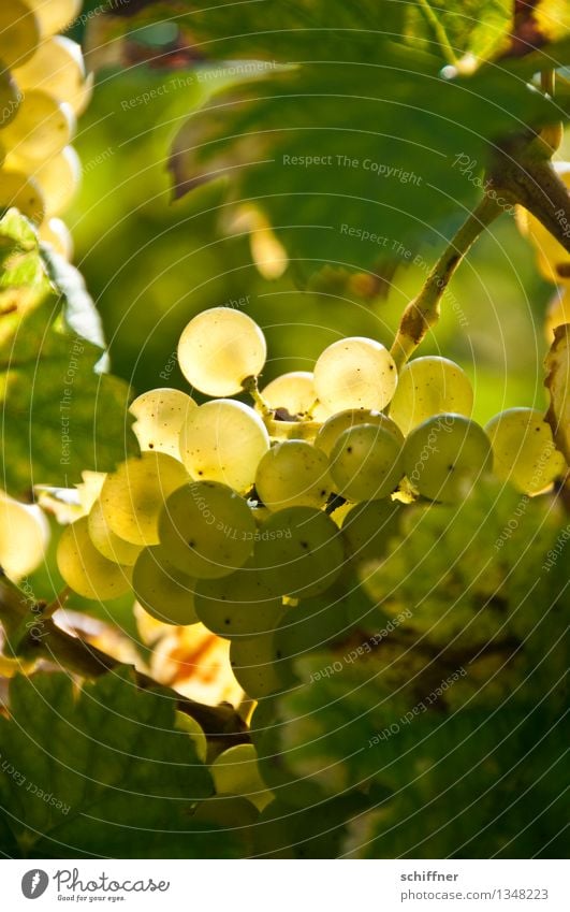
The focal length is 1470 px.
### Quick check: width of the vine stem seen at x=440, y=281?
0.3 cm.

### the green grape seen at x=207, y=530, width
1.5 cm.

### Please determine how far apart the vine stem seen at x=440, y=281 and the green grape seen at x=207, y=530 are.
5.5 cm.

